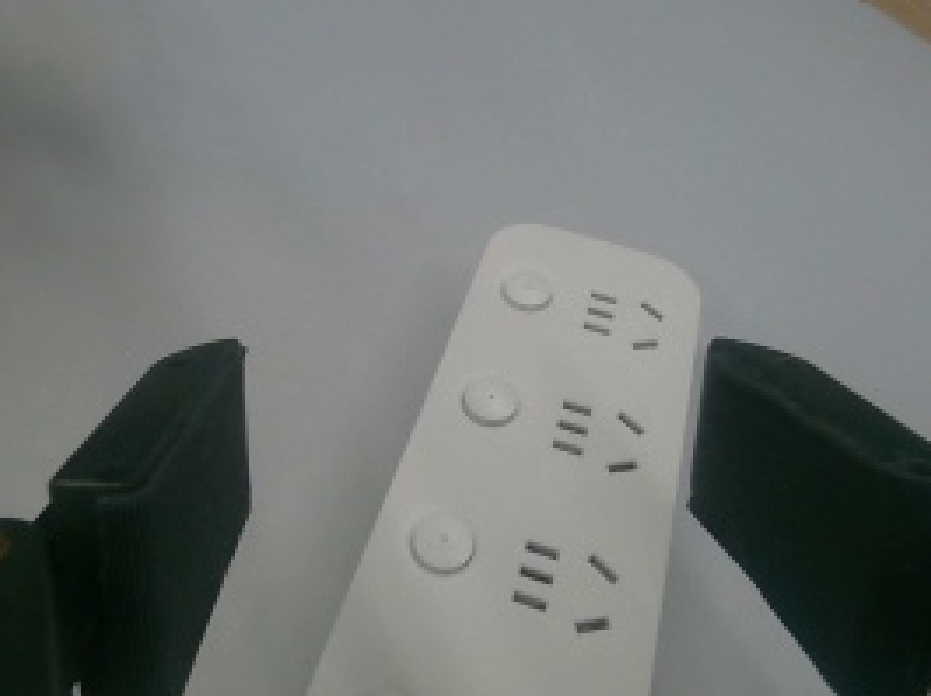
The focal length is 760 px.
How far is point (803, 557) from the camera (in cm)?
8.2
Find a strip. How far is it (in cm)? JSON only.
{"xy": [540, 501], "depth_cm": 18.6}
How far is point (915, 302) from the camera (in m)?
0.284
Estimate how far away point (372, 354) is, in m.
0.251
